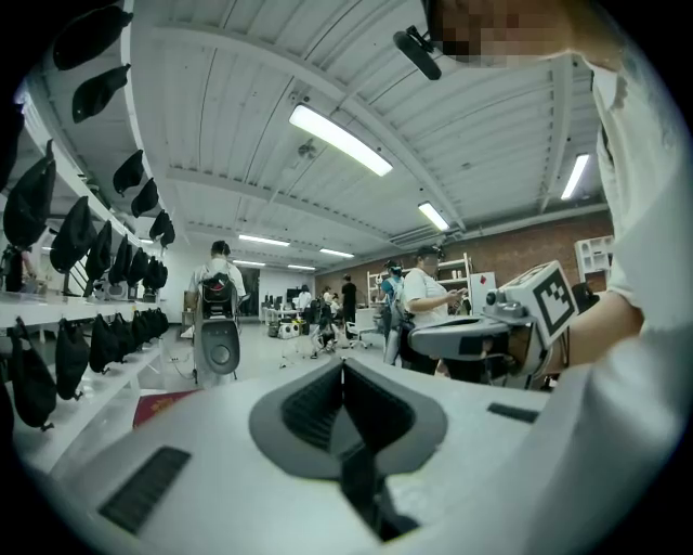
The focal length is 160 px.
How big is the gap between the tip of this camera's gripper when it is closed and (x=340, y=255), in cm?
479.1

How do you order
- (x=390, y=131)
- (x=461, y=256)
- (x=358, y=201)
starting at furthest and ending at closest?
1. (x=461, y=256)
2. (x=358, y=201)
3. (x=390, y=131)

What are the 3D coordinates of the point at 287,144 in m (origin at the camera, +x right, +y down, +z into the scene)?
(-0.686, -1.583, 1.591)

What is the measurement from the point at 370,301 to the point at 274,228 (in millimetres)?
3292

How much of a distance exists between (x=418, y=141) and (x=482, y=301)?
316.6 centimetres

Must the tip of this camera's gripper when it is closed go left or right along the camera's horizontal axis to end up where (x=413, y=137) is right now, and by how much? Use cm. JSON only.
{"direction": "right", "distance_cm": 79.1}

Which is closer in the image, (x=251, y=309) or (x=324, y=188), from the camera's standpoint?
(x=324, y=188)

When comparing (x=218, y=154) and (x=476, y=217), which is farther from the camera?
(x=476, y=217)

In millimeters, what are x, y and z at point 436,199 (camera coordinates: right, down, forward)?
(1768, -1464, 2722)

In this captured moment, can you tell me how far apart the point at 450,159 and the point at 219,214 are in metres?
4.304

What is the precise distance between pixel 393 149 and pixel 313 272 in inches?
186.98

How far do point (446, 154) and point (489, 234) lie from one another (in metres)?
2.657

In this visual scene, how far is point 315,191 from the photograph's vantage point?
2550mm

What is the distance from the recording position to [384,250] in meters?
4.671

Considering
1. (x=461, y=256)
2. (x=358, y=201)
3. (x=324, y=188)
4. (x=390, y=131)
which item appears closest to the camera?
(x=390, y=131)

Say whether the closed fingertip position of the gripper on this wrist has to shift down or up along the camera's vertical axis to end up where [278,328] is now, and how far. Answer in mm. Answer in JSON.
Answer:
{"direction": "down", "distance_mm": 1397}

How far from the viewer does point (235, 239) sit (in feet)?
13.048

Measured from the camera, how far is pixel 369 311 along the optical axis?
11.150 ft

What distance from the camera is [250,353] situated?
2.777 meters

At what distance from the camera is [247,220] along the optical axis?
10.867 feet

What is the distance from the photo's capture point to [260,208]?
2923 mm

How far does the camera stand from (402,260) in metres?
4.423

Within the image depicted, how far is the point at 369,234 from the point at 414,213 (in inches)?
45.94

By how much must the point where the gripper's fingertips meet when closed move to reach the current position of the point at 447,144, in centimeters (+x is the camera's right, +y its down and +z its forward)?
(127.6, -169.5, 139.2)

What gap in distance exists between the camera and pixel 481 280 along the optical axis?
9.349ft

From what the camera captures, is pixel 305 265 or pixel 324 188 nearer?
pixel 324 188

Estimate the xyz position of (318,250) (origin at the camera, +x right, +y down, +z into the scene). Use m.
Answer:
(-0.744, -0.731, 4.639)
